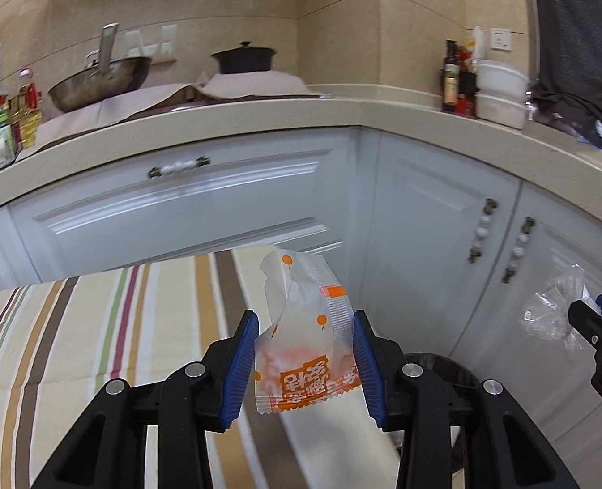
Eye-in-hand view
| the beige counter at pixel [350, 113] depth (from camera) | 22.6 inches |
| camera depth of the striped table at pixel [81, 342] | 10.1 inches |
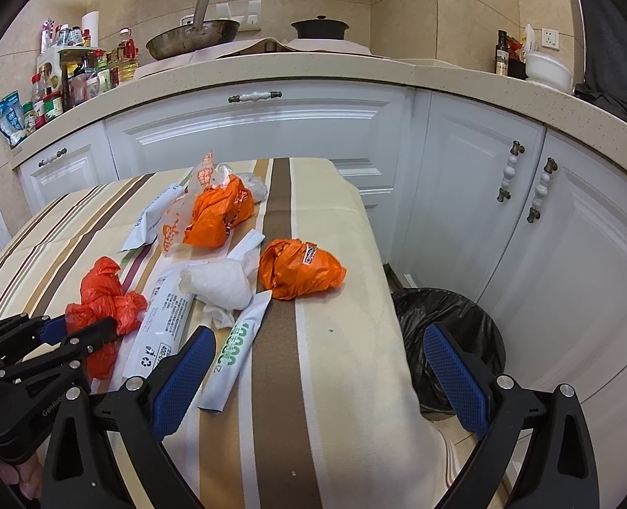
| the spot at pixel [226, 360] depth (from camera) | 5.5 inches |
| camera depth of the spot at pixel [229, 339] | 6.0 inches |
